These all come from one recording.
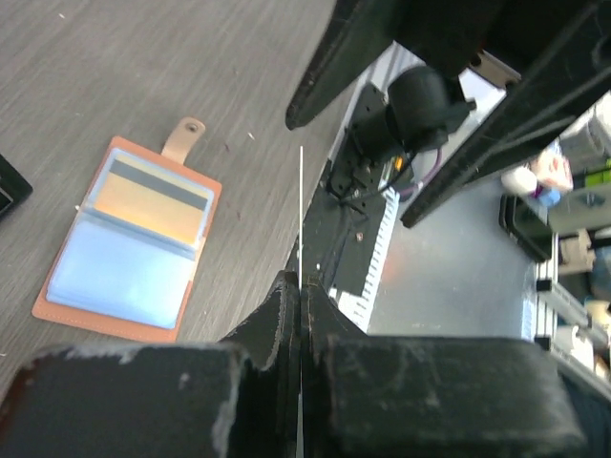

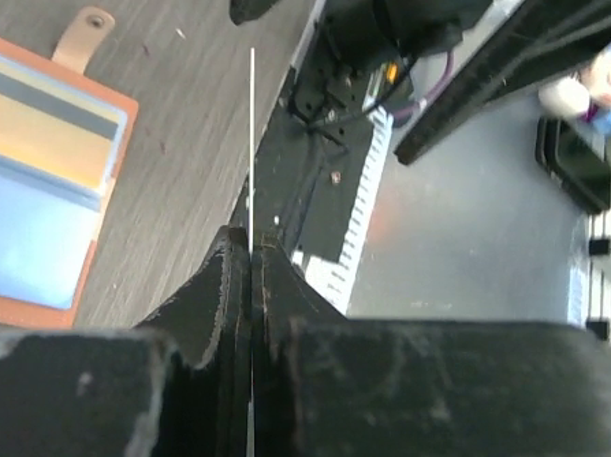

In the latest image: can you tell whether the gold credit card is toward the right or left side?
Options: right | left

left

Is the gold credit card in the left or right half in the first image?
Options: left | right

left

